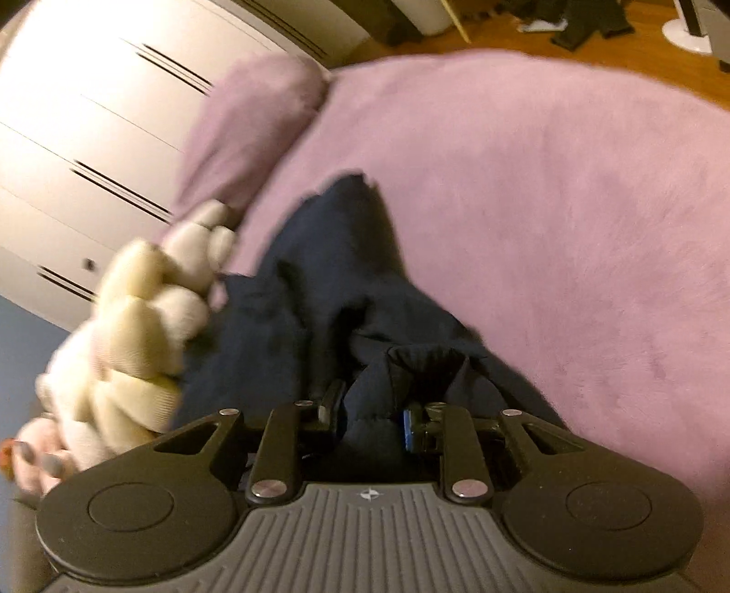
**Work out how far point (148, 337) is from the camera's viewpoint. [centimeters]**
I'd estimate 50 centimeters.

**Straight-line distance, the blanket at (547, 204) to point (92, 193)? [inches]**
They're about 91 inches apart.

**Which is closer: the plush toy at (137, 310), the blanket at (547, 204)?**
Pretty sure it's the blanket.

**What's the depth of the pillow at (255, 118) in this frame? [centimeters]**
Its depth is about 58 centimeters.

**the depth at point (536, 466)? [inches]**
Maybe 2 inches.

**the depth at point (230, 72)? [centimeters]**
It's roughly 57 centimeters from the lens.

